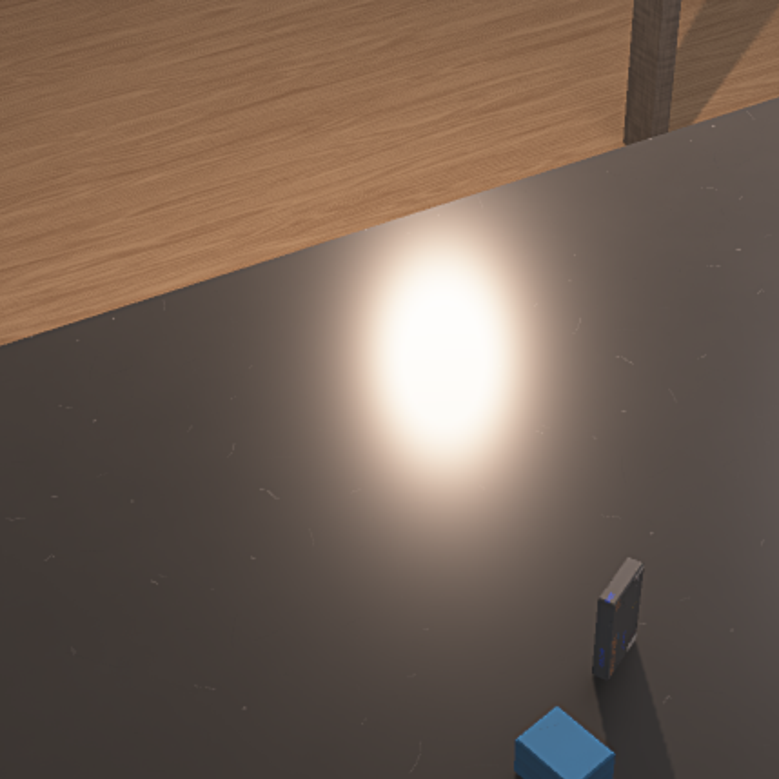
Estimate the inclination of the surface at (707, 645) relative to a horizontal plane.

0°.

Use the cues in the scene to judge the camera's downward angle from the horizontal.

41°.

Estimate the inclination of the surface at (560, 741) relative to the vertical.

90°.

